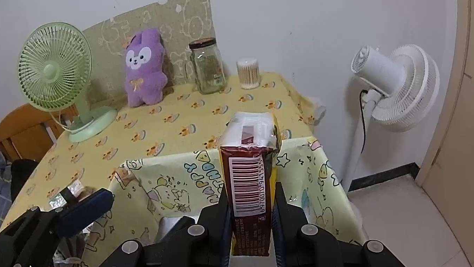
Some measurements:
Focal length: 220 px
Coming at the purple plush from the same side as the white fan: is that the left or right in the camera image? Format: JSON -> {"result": "right"}
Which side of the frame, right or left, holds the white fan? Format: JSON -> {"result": "right"}
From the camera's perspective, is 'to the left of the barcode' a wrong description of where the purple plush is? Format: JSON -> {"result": "no"}
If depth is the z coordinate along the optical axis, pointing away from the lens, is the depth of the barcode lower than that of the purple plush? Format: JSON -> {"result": "yes"}
